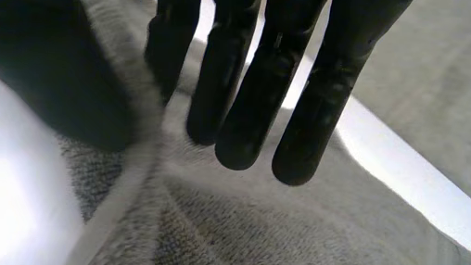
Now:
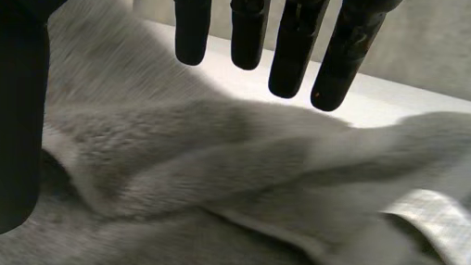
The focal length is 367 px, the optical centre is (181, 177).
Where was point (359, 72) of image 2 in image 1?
[377, 117]
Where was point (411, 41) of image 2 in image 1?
[434, 109]
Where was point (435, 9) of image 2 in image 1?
[467, 90]
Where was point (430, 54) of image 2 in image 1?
[444, 129]
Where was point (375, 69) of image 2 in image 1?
[392, 120]
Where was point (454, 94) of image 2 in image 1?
[446, 174]
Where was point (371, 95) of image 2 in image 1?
[370, 144]
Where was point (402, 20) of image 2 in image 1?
[436, 87]
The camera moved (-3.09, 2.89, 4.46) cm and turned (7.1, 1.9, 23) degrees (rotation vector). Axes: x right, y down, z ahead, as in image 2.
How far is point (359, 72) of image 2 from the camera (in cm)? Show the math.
Same point in image 1: (377, 117)
Lens distortion: small
Without the rotation = (377, 117) rotated by (-7.1, -1.9, -23) degrees = (329, 96)
Shift in x = 329 − 359 = -30 px
Pixels from centre = 329 − 181 = 148 px
Depth = (focal length × move right − pixels from centre × move ahead) / shift = (367 × (-3.09) − 148 × 4.46) / (-30) = (-1134.03 − 660.08) / (-30) = -1794.11 / (-30) = 59.8 cm
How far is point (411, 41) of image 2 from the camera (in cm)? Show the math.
Same point in image 1: (434, 109)
Lens distortion: small
Without the rotation = (434, 109) rotated by (-7.1, -1.9, -23) degrees = (374, 69)
Shift in x = 374 − 411 = -37 px
Pixels from centre = 374 − 181 = 193 px
Depth = (focal length × move right − pixels from centre × move ahead) / shift = (367 × (-3.09) − 193 × 4.46) / (-37) = (-1134.03 − 860.78) / (-37) = -1994.81 / (-37) = 53.9 cm
